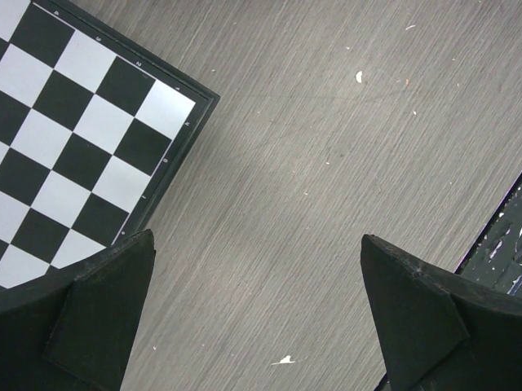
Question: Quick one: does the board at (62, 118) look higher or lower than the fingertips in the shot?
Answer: higher

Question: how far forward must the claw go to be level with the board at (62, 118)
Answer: 14.6cm

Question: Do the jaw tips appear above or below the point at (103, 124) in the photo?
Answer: below

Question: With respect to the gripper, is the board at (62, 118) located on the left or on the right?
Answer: left

